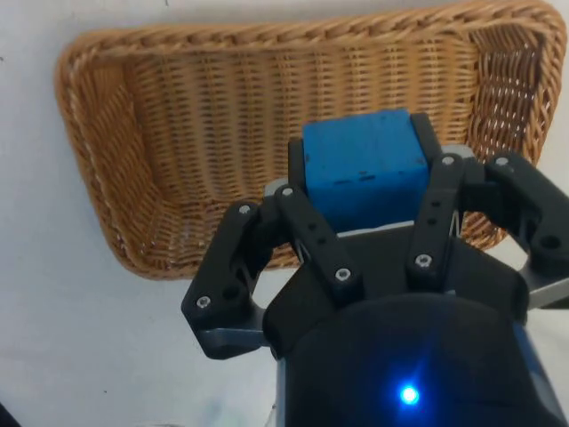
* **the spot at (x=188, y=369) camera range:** 61 cm
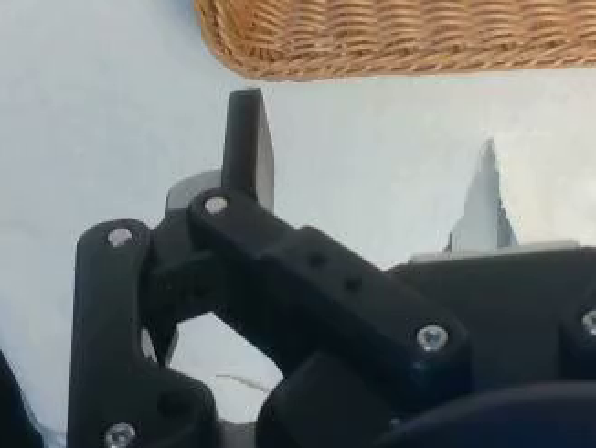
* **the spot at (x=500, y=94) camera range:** 66 cm
